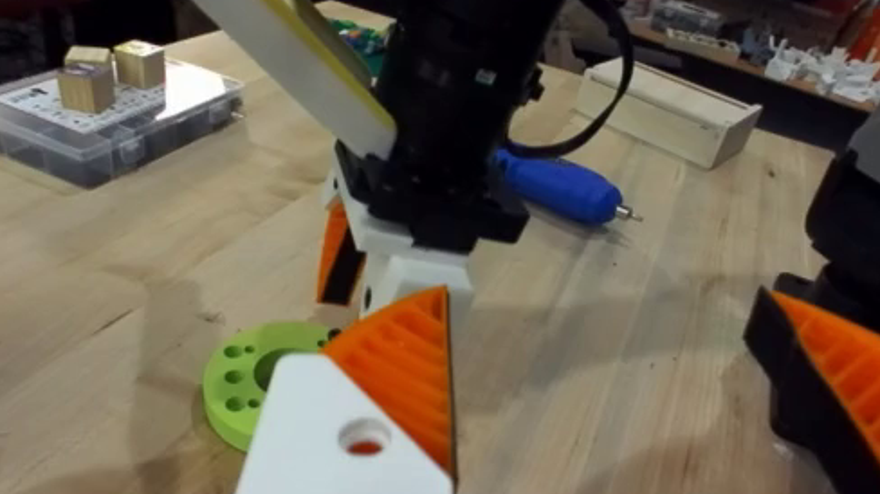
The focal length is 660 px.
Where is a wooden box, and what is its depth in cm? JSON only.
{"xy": [139, 58], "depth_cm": 55.8}
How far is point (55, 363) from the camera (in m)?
0.361
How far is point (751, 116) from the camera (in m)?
0.770
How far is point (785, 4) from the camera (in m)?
2.155
